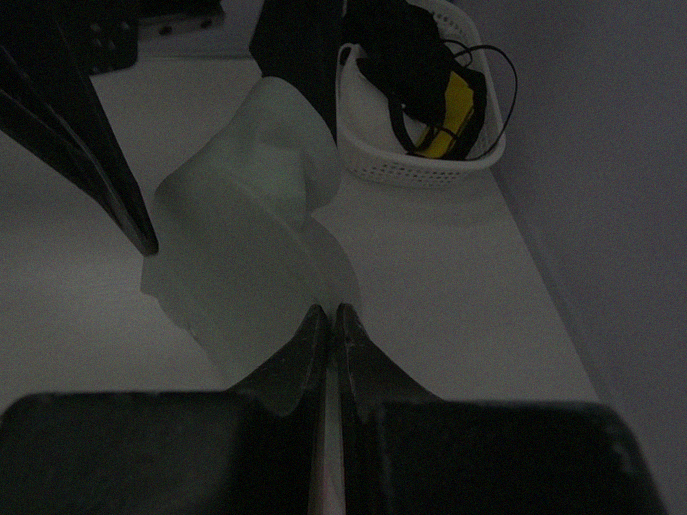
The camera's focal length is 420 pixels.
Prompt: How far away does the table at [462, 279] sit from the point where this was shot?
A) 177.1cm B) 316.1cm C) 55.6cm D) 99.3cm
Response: C)

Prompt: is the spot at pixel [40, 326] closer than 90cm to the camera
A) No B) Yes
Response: B)

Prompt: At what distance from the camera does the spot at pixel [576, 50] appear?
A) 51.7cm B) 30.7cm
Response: A)

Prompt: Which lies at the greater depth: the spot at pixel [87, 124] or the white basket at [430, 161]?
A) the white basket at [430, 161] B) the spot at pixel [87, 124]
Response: A)

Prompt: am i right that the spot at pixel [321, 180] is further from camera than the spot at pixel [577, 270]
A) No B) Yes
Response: A)

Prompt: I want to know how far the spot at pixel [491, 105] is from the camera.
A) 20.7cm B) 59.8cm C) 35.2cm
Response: B)

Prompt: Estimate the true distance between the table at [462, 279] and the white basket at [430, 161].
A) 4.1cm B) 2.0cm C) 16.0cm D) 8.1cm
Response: C)

